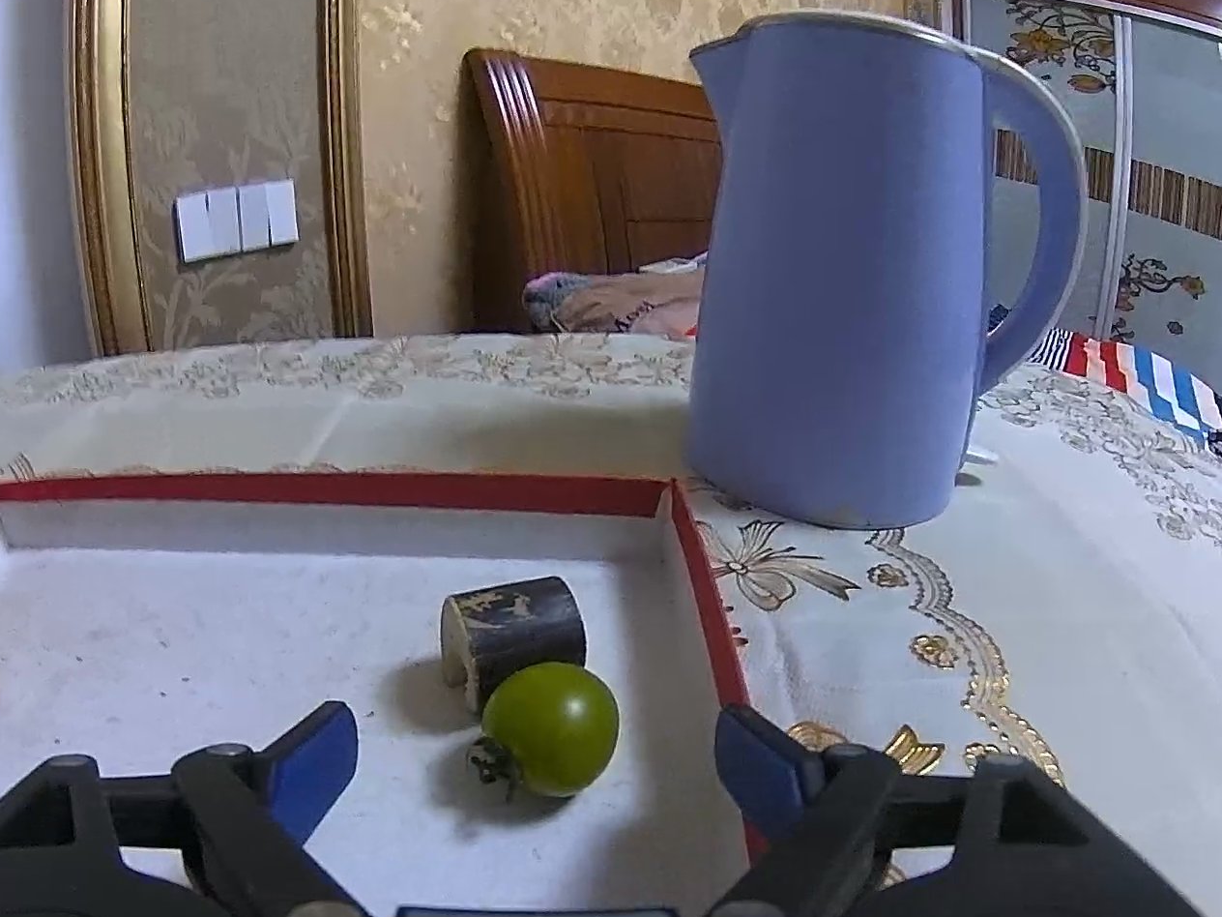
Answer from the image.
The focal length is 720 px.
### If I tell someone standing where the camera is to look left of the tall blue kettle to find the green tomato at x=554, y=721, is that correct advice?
yes

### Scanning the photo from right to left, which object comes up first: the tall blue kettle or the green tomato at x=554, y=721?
the tall blue kettle

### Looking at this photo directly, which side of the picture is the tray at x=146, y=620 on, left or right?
left

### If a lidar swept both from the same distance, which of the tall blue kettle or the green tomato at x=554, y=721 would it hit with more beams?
the tall blue kettle

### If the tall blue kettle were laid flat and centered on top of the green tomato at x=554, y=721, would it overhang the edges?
yes

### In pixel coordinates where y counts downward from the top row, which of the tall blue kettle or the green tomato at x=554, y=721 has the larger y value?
the green tomato

